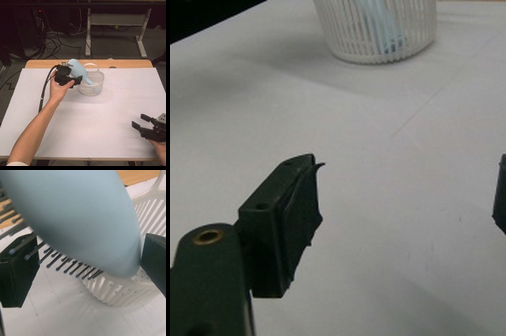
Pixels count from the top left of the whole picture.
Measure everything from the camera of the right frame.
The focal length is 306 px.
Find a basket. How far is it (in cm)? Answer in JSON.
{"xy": [377, 32], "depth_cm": 28.3}
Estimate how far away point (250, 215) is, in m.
0.07
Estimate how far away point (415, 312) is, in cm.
13.1
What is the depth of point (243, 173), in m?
0.22
